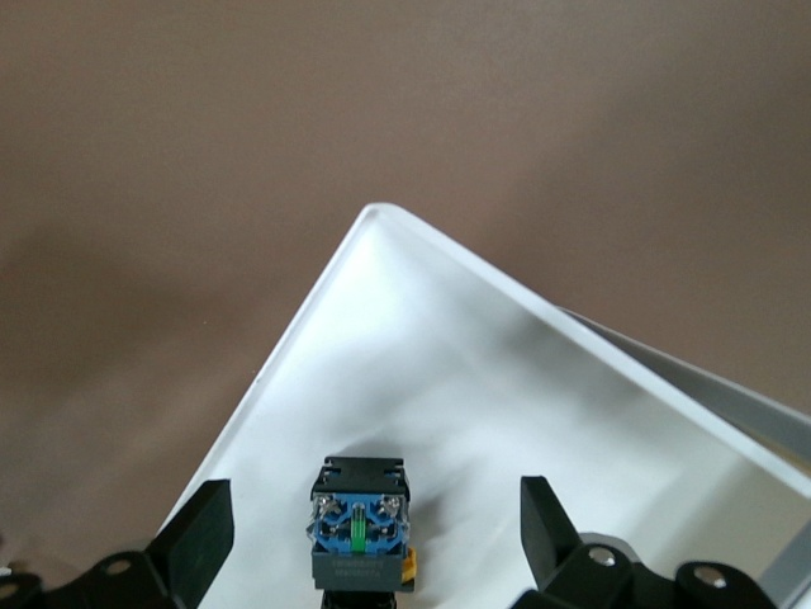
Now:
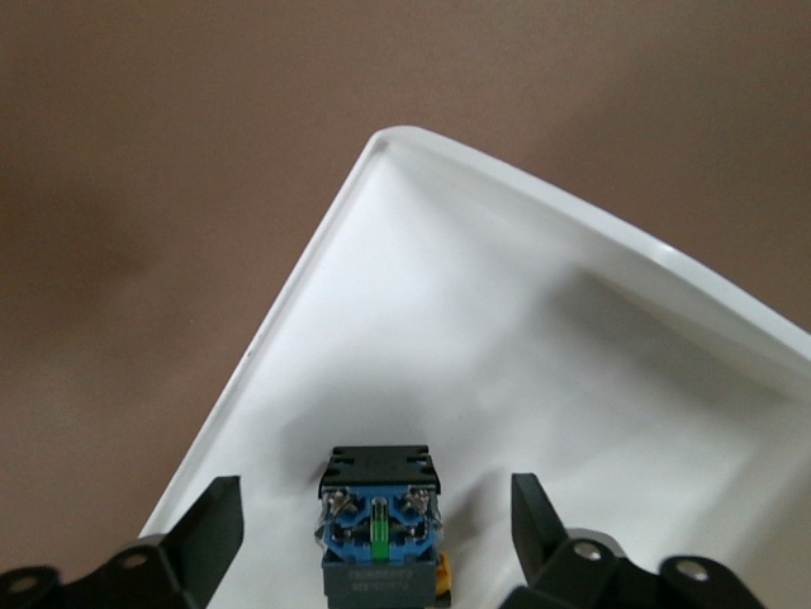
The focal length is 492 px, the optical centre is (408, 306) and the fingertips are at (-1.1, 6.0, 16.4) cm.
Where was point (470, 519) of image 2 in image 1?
[437, 520]
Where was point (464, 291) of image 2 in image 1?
[438, 333]
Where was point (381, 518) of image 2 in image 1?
[359, 519]
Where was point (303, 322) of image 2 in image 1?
[303, 355]
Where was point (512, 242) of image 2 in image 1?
[479, 296]
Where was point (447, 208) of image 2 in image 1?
[426, 265]
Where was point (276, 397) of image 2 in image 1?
[279, 415]
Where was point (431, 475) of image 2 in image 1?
[402, 486]
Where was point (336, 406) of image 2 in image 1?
[328, 424]
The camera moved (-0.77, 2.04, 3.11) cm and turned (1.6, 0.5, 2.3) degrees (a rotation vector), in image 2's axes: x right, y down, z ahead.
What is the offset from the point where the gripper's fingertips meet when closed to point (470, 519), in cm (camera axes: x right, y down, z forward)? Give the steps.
In image 1: (437, 520)
Lens distortion: small
Corrected for the turn = (437, 520) rotated by (-1.6, -0.5, -2.3) degrees = (442, 535)
Shift in x = 442 - 470 = -28 px
Pixels from centre = 442 - 408 = 34 px
Depth = (focal length · move right - pixels from centre · move ahead) / shift = (492 · (-0.77) - 34 · 3.11) / (-28) = (-378.84 - 105.74) / (-28) = -484.58 / (-28) = 17.3 cm
Right of the camera = (x - centre x) · depth / focal length = (470 - 408) · 17.3 / 492 = 2.2 cm
Down from the camera = (y - centre y) · depth / focal length = (519 - 306) · 17.3 / 492 = 7.5 cm
Offset = (right, down, depth) - fingertips = (2.2, 7.5, 17.3) - (-1.1, 6.0, 16.4) = (3.3, 1.5, 0.9) cm
Between the fingers? maybe
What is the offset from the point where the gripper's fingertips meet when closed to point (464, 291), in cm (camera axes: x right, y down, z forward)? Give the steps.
In image 1: (438, 333)
Lens distortion: small
Corrected for the turn = (438, 333) rotated by (-1.6, -0.5, -2.3) degrees = (435, 346)
Shift in y = 346 - 291 = 55 px
Pixels from centre = 346 - 306 = 40 px
Depth = (focal length · move down - pixels from centre · move ahead) / shift = (492 · 2.04 - 40 · 3.11) / 55 = (1003.68 - 124.4) / 55 = 879.28 / 55 = 16.0 cm
Right of the camera = (x - centre x) · depth / focal length = (464 - 408) · 16.0 / 492 = 1.8 cm
Down from the camera = (y - centre y) · depth / focal length = (291 - 306) · 16.0 / 492 = -0.5 cm
Offset = (right, down, depth) - fingertips = (1.8, -0.5, 16.0) - (-1.1, 6.0, 16.4) = (2.9, -6.5, -0.4) cm
Between the fingers? no
